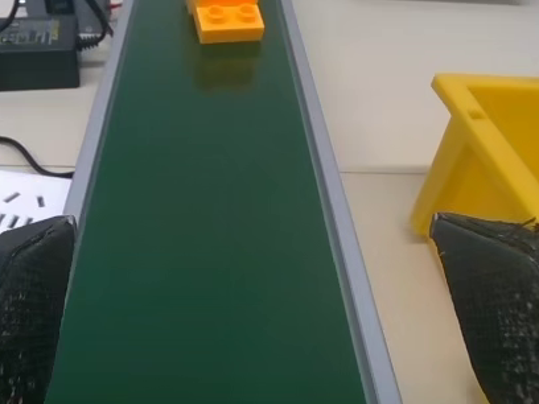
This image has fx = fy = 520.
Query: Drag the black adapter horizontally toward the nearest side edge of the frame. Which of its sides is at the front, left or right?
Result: left
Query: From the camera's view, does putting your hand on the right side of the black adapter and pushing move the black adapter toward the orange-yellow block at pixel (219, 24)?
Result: no
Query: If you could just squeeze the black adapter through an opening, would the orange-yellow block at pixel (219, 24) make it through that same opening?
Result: yes
